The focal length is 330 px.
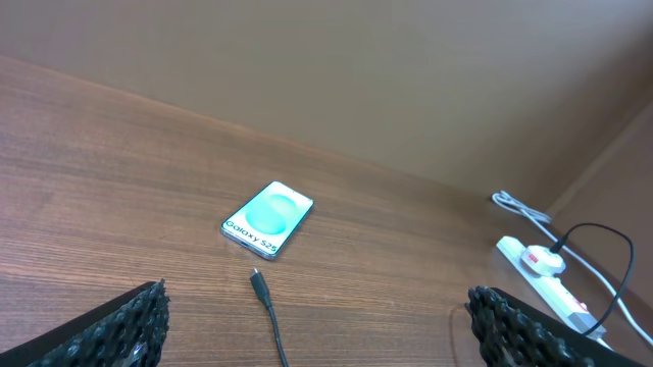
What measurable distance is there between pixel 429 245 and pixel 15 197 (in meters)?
0.513

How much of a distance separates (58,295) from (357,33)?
0.532m

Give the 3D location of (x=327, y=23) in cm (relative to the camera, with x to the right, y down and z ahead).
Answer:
(0.0, -26.5, 54.3)

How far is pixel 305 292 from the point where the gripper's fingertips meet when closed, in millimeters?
257

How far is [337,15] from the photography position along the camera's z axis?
0.540m

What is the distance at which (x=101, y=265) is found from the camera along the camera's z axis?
26.8 centimetres

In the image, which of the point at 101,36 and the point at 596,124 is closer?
the point at 101,36

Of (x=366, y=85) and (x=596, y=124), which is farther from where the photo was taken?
(x=596, y=124)

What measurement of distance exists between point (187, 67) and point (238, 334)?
0.431 m

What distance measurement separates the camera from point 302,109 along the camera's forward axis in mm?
619

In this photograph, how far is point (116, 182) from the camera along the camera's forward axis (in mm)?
352

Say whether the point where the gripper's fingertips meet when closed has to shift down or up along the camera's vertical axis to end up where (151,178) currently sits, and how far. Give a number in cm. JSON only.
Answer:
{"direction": "up", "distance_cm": 4.0}

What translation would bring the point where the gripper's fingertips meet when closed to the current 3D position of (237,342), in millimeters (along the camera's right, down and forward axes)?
(-71, 93, 169)

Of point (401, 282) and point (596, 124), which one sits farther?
point (596, 124)

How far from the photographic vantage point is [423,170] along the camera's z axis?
0.785 metres

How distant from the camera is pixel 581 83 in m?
0.750

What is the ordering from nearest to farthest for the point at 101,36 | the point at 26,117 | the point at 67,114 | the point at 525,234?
the point at 26,117 → the point at 67,114 → the point at 101,36 → the point at 525,234

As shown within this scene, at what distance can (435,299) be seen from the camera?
425 mm

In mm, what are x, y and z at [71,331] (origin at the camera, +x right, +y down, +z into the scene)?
(-49, 28, 63)

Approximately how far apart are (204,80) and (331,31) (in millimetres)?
226

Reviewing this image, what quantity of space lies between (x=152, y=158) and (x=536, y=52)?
2.435 feet

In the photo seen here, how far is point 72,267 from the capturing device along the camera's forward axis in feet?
0.839

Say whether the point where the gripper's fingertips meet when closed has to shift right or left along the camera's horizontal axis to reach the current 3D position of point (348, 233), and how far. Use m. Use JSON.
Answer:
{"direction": "right", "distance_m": 0.031}

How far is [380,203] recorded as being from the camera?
0.588 m

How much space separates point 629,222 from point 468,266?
1.910 ft

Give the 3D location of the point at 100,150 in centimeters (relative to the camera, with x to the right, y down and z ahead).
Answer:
(-26.5, -4.0, 38.3)

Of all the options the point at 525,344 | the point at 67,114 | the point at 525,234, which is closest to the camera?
the point at 525,344
